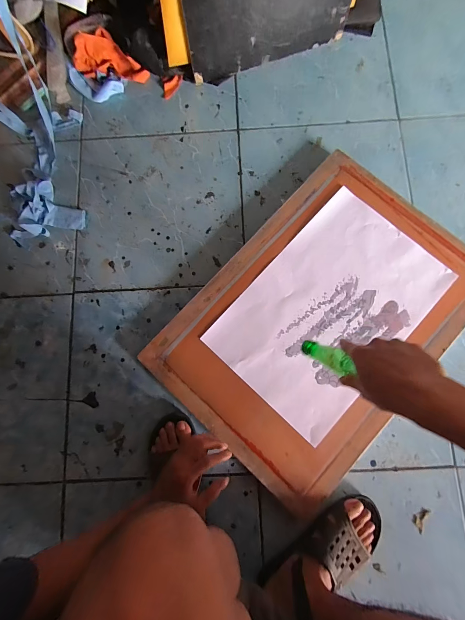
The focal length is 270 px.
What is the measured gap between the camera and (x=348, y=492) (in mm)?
555

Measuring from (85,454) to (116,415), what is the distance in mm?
102

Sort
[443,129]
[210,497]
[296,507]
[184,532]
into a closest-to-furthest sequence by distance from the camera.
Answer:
[184,532]
[210,497]
[296,507]
[443,129]

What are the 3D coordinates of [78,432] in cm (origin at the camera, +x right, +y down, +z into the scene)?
(-32.9, 26.2, 58.5)

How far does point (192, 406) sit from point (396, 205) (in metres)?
0.629

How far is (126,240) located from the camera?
2.144ft

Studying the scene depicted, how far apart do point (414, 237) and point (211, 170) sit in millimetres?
499

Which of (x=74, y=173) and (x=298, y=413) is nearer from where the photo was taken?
(x=298, y=413)

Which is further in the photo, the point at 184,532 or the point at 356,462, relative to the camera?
the point at 356,462

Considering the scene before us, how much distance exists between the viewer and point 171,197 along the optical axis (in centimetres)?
66.7

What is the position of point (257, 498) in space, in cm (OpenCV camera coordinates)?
(5.0, 38.5, 55.6)

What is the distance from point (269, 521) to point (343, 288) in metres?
0.500

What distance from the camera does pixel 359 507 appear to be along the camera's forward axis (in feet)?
1.711

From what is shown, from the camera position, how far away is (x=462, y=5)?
0.722 m

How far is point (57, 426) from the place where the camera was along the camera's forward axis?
1.926ft

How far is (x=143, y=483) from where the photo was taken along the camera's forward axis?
0.560 metres

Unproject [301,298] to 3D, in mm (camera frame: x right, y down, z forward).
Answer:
(151, -24, 595)

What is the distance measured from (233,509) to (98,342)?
45.3 cm

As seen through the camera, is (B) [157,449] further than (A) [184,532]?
Yes

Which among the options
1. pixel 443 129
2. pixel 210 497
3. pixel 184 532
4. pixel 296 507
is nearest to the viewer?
pixel 184 532

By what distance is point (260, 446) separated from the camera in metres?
0.550

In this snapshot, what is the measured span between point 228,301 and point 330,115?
55.0 cm

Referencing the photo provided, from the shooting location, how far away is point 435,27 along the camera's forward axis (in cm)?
71.6
